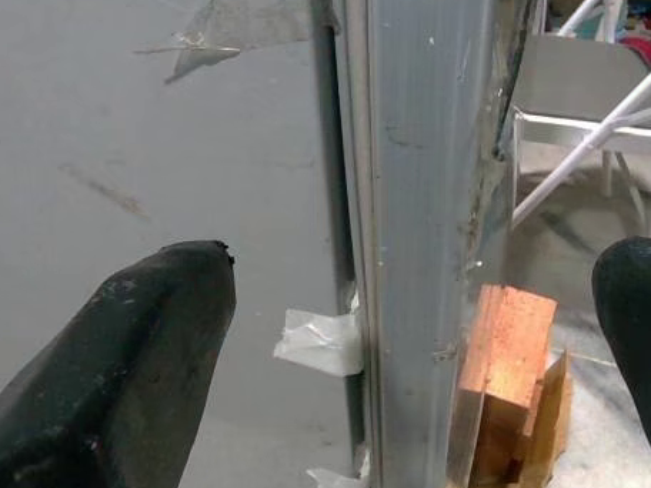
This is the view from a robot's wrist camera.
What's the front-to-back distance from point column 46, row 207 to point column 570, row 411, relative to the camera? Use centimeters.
Roughly 68.0 cm.
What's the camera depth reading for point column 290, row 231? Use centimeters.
Roughly 19.6 cm.
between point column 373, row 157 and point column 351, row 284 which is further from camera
Point column 351, row 284.
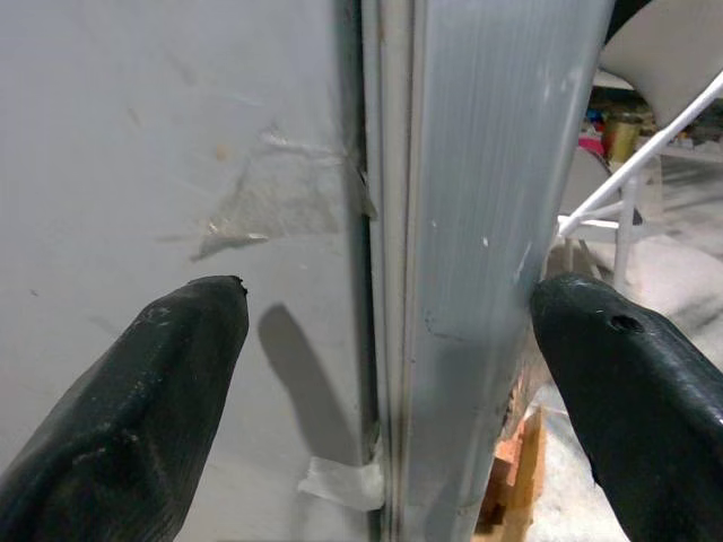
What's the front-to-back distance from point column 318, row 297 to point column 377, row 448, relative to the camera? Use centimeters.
Roughly 4.5 cm.
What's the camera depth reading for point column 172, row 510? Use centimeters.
Roughly 6.7 cm.
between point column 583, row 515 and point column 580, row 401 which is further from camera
Point column 583, row 515.
